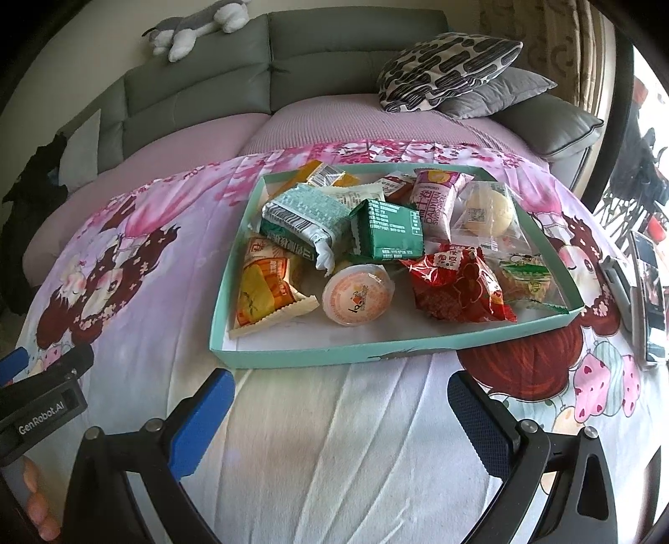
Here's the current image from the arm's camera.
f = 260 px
Of the spot at pixel (306,416) and the spot at pixel (189,327), the shallower in depth is the spot at pixel (306,416).
The estimated distance from the spot at pixel (433,349) to the spot at pixel (217,280) is 196 mm.
The spot at pixel (433,349) lies at roughly 158 mm from the camera.
The spot at pixel (411,348) sits 154 mm from the camera.
Of the spot at pixel (353,163) and the spot at pixel (217,280), the one farther from the camera is the spot at pixel (353,163).
